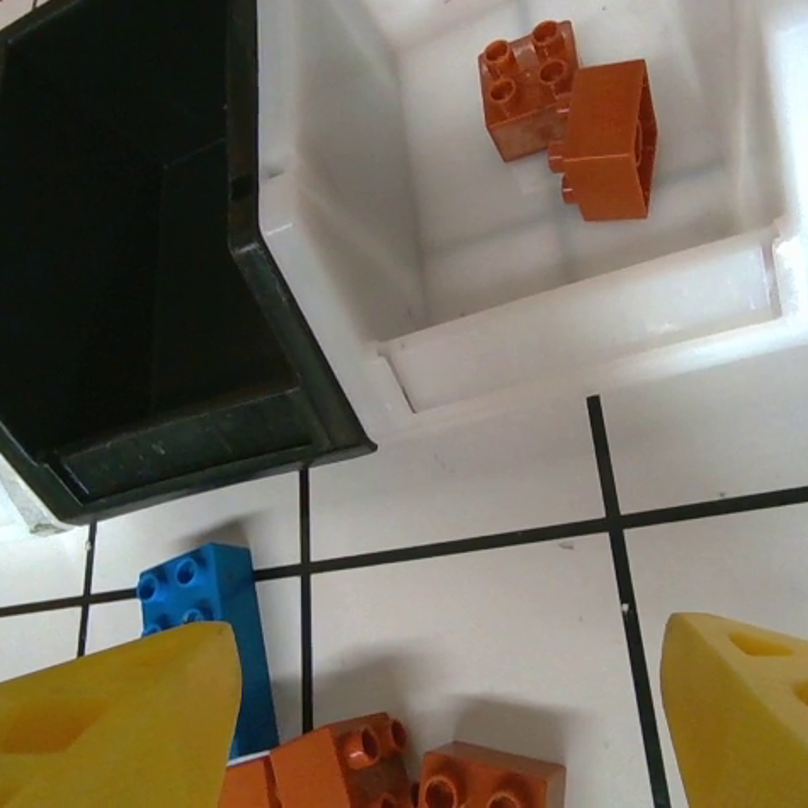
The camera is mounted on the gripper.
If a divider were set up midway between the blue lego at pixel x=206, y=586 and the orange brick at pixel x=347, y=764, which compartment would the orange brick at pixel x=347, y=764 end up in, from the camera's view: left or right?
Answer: right
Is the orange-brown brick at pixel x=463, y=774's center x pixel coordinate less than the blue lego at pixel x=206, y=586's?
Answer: no
